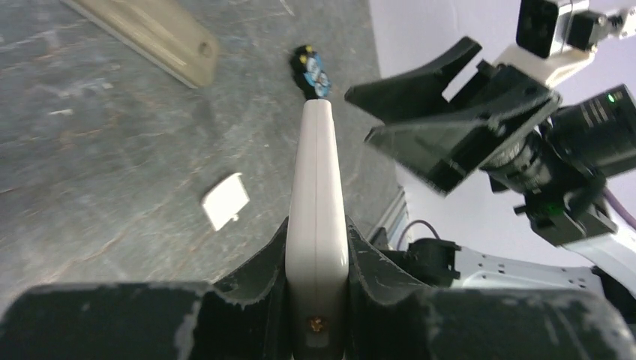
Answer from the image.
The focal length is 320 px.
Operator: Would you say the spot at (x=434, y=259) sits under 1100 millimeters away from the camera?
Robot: Yep
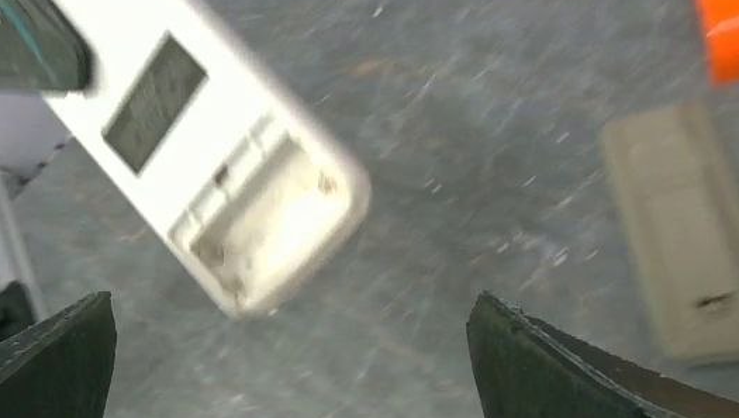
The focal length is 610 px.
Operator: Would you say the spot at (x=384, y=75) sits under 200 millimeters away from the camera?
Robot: Nope
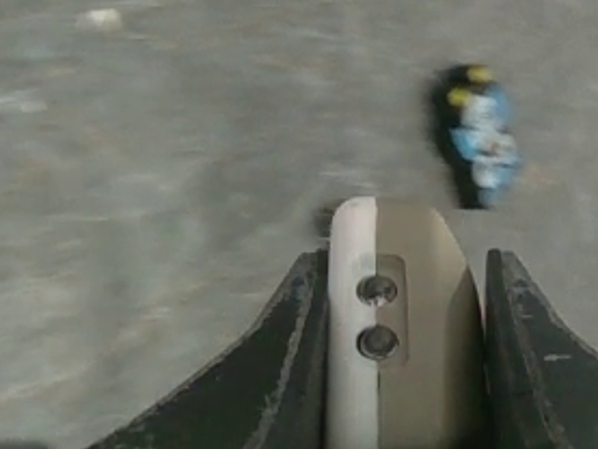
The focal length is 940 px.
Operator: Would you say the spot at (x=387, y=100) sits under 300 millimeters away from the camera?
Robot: Nope
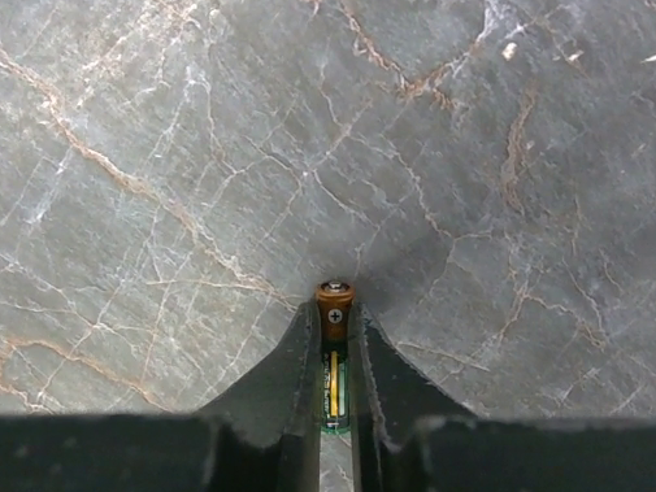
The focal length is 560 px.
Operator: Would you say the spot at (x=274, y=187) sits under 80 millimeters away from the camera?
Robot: Nope
